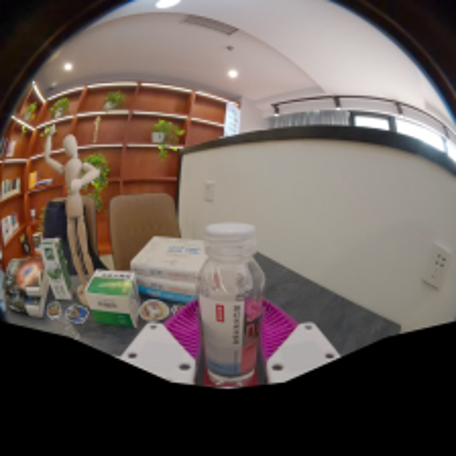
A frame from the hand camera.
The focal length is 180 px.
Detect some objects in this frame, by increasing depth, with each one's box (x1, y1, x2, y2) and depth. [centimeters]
green and white box: [86, 271, 140, 328]; 21.4 cm
round sticker: [140, 299, 169, 322]; 29.2 cm
book: [130, 236, 208, 283]; 35.3 cm
brown chair: [51, 195, 100, 256]; 69.2 cm
brown chair: [110, 193, 181, 271]; 84.7 cm
white wall socket: [204, 181, 216, 202]; 85.9 cm
green potted plant: [104, 92, 124, 112]; 133.8 cm
green potted plant: [83, 153, 110, 212]; 147.4 cm
green potted plant: [153, 120, 185, 161]; 183.7 cm

